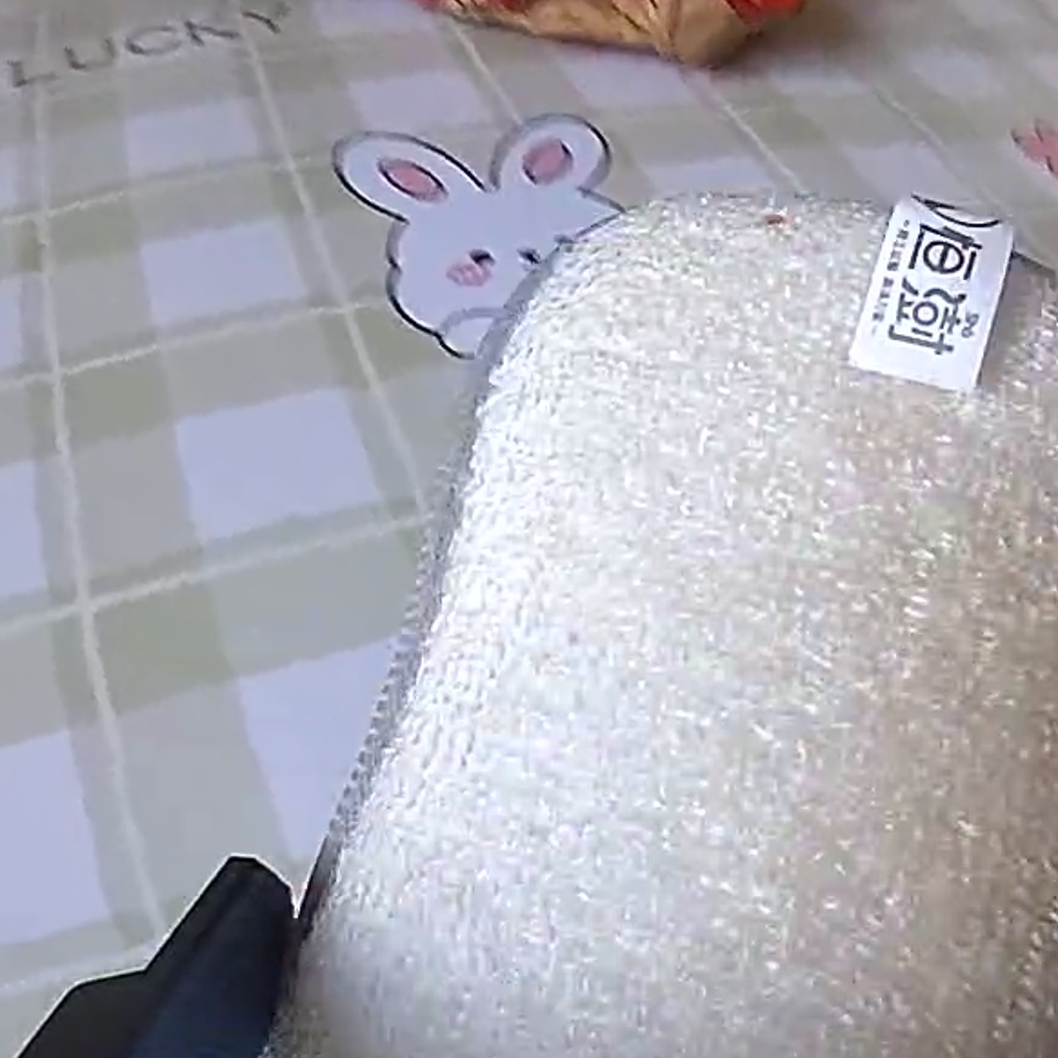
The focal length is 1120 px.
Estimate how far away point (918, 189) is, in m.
0.31
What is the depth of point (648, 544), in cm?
11.2
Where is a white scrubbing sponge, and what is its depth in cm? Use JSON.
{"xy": [764, 797], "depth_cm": 10.0}
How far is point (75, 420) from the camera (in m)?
0.20
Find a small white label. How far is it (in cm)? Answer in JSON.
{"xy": [937, 297], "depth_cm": 12.3}
